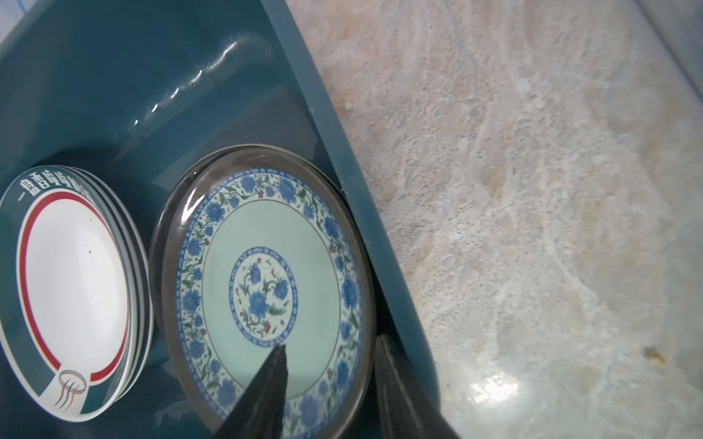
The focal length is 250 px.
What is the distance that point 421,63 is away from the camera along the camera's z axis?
0.142 meters

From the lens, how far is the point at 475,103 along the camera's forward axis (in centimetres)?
13.6

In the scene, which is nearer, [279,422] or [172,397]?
[279,422]

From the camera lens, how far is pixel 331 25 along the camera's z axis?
0.155 metres

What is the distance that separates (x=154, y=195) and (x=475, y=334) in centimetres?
24.4

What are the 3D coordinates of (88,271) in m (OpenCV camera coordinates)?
(-0.194, 0.038, 0.192)

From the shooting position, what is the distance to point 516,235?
0.135 meters

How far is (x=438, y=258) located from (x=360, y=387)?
7.8cm

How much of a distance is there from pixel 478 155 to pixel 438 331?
9.9cm

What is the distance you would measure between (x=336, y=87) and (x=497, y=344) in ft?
0.565

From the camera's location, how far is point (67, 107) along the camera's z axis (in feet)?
0.541

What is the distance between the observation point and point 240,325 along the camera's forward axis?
154 millimetres

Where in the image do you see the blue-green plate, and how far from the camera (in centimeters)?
(266, 273), 14.7 centimeters

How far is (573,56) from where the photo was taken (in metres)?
0.124

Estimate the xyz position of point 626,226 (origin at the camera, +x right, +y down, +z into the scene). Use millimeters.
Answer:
(145, 3, 123)

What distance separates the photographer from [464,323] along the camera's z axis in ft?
0.473

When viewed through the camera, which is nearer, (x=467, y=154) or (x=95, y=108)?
(x=467, y=154)

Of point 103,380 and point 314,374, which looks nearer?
point 314,374
